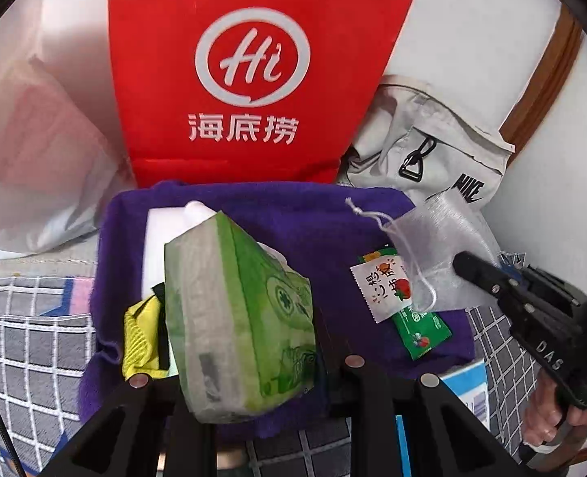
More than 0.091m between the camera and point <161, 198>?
yes
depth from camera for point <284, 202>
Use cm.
25.6cm
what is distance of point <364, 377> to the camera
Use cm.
6.8cm
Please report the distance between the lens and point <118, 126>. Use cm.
18.8cm
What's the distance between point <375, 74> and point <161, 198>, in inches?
8.7in
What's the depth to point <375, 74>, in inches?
7.0in
